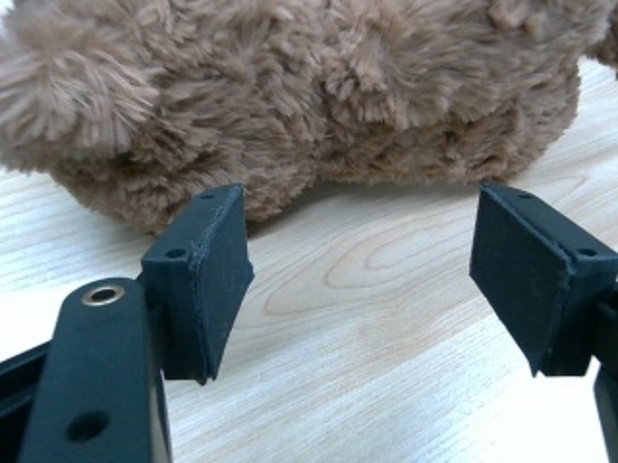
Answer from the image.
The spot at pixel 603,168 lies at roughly 9.8 in from the camera.
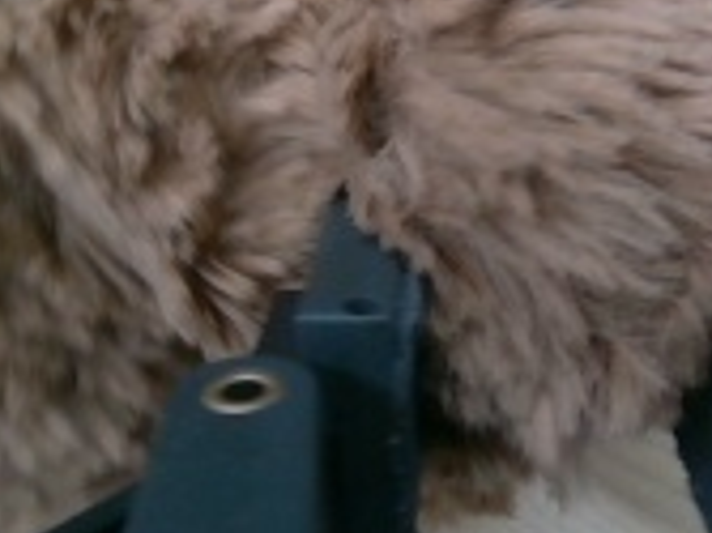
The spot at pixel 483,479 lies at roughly 3.5 in from the camera.
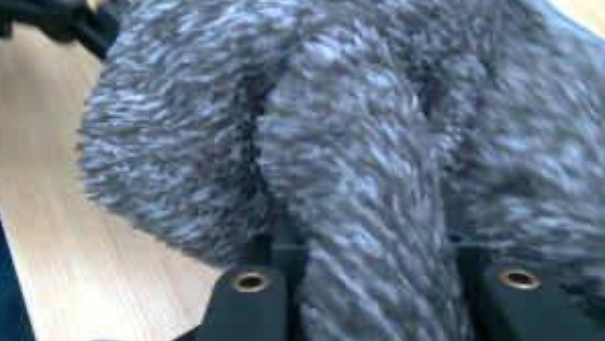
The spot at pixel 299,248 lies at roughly 3.1 in from the camera.
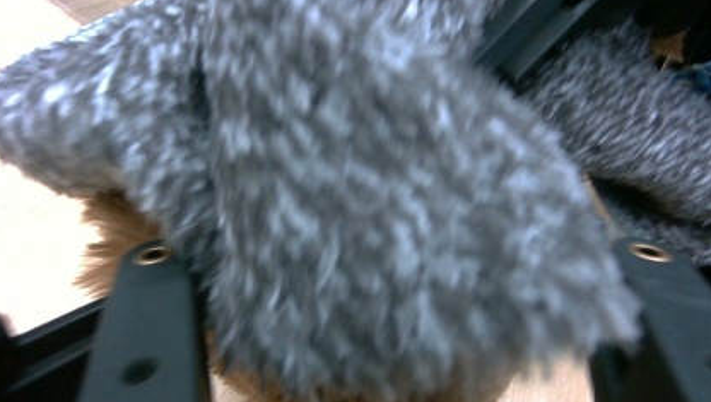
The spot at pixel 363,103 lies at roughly 2.7 in from the camera.
